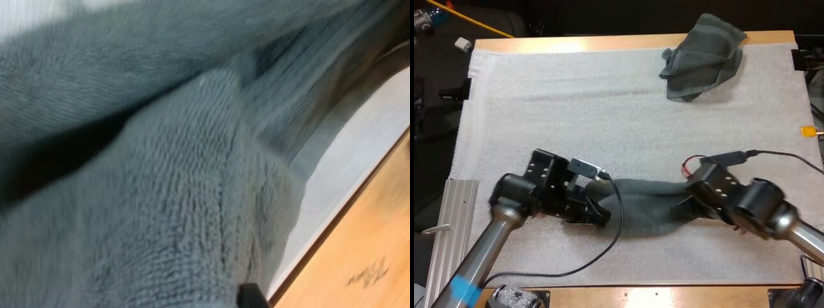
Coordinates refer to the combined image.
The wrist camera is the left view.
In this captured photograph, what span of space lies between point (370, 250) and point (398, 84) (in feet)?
0.52

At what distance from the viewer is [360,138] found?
33.8 cm

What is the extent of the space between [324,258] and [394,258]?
0.299ft

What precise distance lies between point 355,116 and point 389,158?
0.07 meters

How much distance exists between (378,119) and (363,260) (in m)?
0.13

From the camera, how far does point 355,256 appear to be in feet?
1.09

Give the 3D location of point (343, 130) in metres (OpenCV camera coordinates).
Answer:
(0.104, -0.024, 0.316)

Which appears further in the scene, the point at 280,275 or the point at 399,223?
the point at 399,223

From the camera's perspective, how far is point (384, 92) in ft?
1.18

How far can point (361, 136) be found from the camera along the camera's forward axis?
1.112 feet

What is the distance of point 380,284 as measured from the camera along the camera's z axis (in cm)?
34.3

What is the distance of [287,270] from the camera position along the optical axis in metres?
0.29

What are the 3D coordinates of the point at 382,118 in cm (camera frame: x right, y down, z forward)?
(15.4, -3.9, 35.8)

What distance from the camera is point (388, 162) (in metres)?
0.37

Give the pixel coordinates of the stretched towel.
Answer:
(180, 212)

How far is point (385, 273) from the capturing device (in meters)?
0.35
